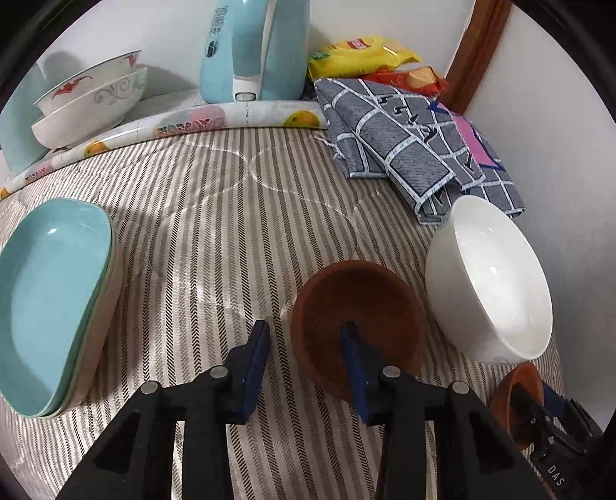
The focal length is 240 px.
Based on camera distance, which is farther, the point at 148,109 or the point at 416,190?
the point at 148,109

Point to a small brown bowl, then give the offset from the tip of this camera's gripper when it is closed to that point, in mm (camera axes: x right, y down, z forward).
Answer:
(358, 308), offset (31, -12, -1)

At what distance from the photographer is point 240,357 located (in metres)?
0.089

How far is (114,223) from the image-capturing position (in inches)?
5.54

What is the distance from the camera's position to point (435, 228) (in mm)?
195

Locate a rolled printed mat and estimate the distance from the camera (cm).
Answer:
(173, 127), 18.8 cm

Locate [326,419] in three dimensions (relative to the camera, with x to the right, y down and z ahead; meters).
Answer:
(0.012, 0.081, 0.107)

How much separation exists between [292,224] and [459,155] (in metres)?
0.229

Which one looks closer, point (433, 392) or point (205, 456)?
point (205, 456)

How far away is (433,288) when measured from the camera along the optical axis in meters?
0.127

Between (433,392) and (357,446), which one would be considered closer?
(433,392)

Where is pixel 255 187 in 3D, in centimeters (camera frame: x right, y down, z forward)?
(-3.9, -6.5, 18.0)

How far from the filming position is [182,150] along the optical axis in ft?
0.630

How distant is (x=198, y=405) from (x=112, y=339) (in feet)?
0.305

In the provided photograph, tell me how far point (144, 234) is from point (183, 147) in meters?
0.112

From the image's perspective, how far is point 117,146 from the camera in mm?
177

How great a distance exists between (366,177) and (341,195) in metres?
0.036

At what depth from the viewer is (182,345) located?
0.372 ft

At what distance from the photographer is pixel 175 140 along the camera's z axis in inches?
7.87

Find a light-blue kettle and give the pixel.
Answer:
(254, 50)

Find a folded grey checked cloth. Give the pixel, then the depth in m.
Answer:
(404,142), 0.154 m
